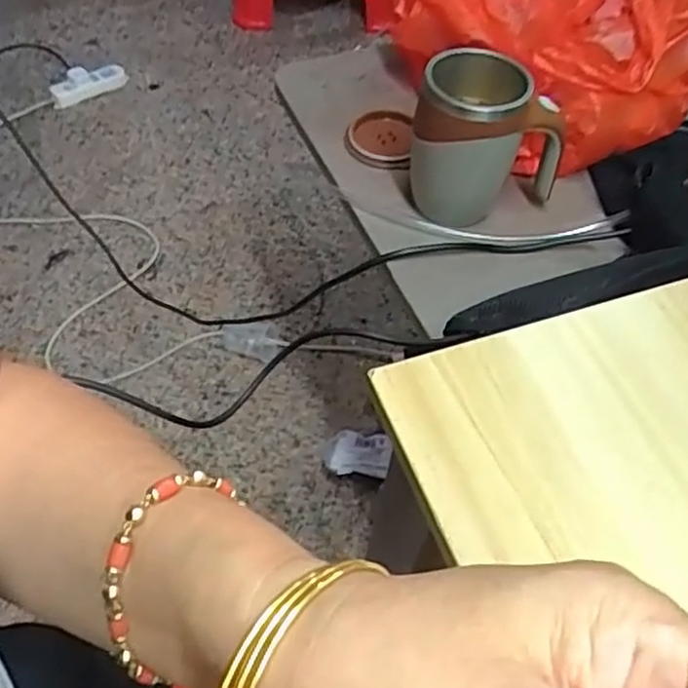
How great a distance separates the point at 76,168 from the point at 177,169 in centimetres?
19.1

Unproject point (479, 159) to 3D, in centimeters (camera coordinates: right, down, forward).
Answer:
(11.5, -15.6, 60.7)

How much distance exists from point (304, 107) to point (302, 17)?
3.591 feet

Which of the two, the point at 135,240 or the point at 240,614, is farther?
the point at 135,240

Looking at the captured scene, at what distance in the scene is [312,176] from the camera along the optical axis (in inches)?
53.85

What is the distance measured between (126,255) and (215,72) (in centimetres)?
54.2

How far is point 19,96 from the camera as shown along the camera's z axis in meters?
1.558

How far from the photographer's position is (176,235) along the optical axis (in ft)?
4.455

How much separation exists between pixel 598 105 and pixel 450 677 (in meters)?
0.625

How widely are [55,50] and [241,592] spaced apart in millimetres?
1696

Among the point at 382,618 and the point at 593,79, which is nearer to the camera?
the point at 382,618

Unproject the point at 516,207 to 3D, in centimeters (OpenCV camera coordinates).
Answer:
(16.2, -12.9, 67.7)

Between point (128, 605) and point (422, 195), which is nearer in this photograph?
point (128, 605)

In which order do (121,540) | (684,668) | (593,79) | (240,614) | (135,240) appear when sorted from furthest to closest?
1. (135,240)
2. (593,79)
3. (121,540)
4. (240,614)
5. (684,668)

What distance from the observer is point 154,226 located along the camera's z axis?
136.4 centimetres

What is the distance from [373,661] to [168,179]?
1.404m

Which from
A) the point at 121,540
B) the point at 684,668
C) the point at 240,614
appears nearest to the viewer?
the point at 684,668

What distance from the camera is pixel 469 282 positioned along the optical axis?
653 mm

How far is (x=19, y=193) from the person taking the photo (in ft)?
4.477

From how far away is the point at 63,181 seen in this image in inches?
54.35

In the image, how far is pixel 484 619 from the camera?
15.1cm

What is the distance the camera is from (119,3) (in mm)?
1742

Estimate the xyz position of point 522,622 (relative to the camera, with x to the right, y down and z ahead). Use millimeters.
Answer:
(37, 58, 150)
